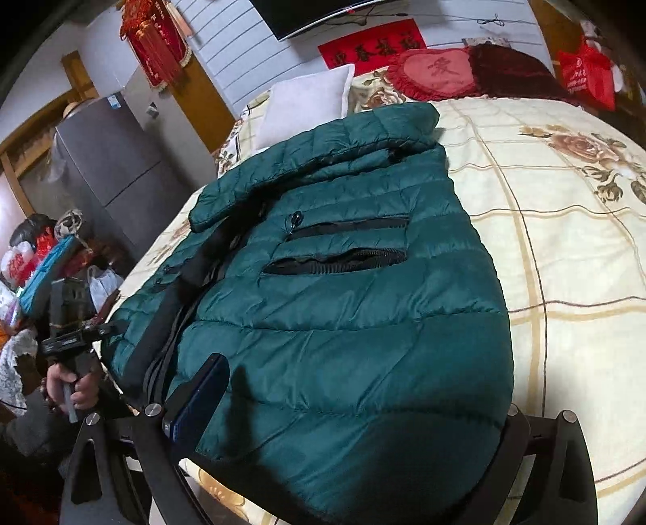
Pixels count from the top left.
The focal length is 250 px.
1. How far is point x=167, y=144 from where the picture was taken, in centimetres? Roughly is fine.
130 centimetres
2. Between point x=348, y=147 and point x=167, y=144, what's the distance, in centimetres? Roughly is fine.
177 centimetres
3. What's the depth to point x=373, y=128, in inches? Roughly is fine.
10 inches
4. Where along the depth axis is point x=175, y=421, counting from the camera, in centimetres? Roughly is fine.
6 centimetres
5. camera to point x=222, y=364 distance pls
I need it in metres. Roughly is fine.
0.10 metres
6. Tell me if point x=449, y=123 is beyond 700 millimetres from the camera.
No
